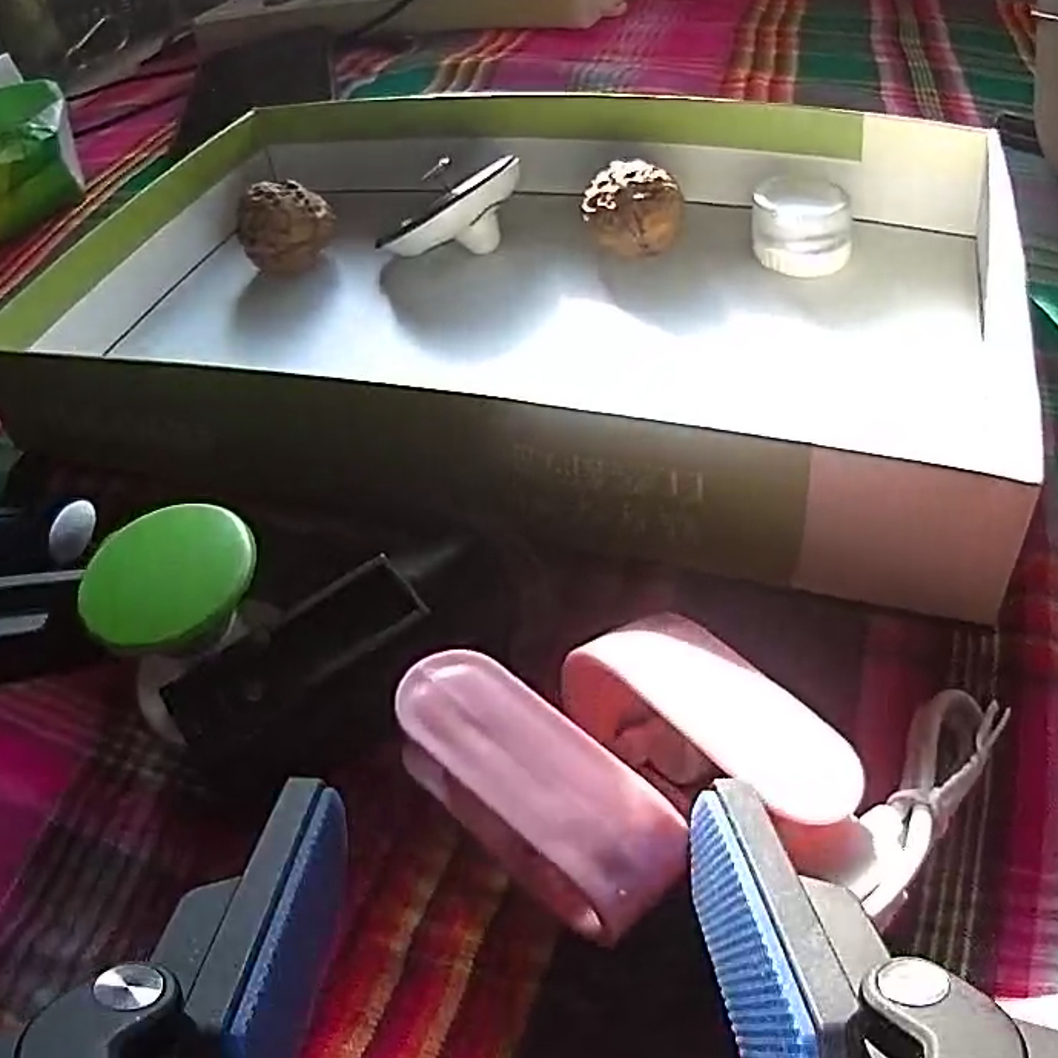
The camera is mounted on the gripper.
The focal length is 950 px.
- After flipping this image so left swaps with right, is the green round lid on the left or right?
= right
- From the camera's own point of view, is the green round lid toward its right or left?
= left
